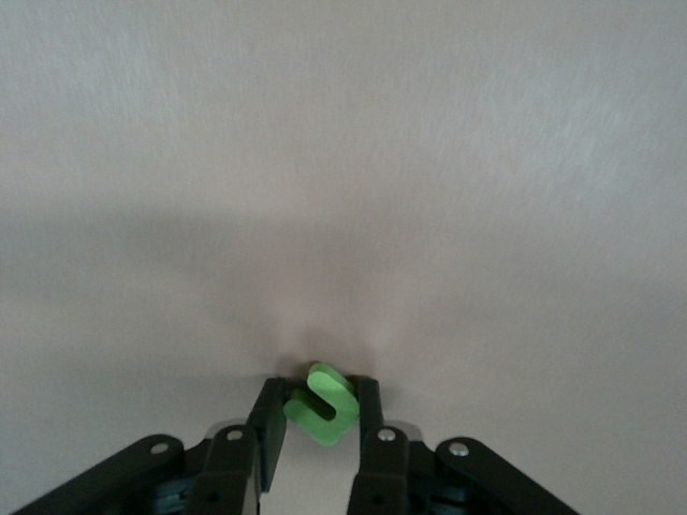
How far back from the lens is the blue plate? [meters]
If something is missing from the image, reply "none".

none

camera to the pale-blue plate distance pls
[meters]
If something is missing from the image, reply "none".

none

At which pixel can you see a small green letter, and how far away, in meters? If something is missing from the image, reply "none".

(x=346, y=408), 0.147 metres

